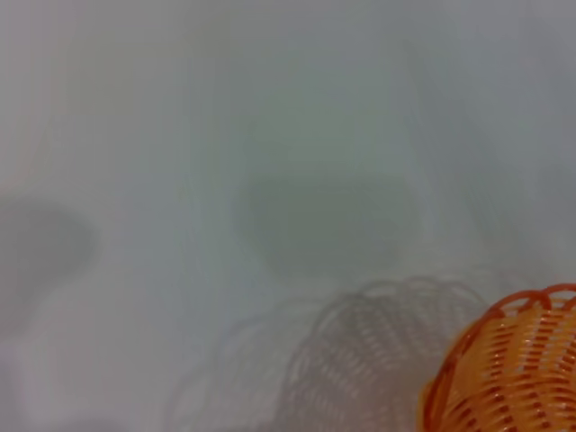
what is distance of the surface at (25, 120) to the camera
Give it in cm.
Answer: 22.0 centimetres
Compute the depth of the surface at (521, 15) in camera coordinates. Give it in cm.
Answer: 46.5 centimetres
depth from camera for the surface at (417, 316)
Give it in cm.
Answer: 29.0 centimetres
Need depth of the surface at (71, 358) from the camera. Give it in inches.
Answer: 7.7 inches
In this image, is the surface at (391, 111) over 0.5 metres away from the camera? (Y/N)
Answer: N
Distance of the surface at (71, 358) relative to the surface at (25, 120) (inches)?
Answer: 3.8 inches
